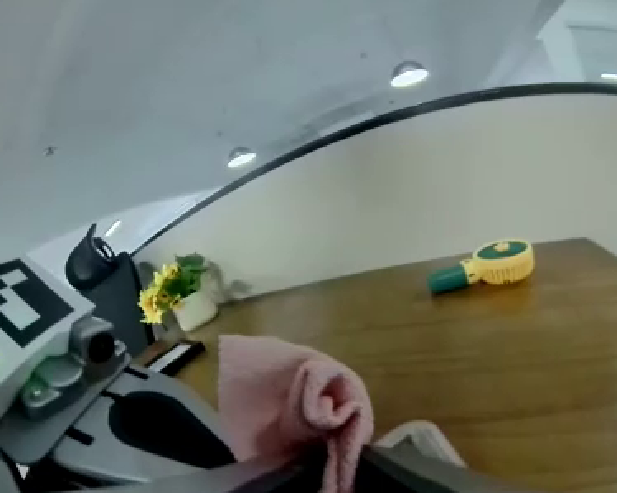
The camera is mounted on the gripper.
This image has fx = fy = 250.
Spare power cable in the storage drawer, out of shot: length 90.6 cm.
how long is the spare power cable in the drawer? The spare power cable is 90.6 cm long.
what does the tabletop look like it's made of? wood or wood-look laminate
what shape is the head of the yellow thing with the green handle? round, like a disc
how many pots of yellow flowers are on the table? just one
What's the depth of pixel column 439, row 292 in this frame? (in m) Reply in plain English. It's roughly 0.307 m from the lens.
